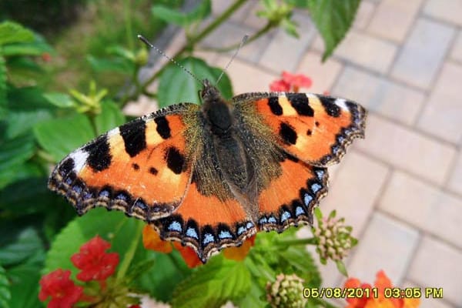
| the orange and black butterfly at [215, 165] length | 5 cm |
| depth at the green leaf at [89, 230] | 13 cm |
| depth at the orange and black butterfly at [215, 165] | 12 cm |
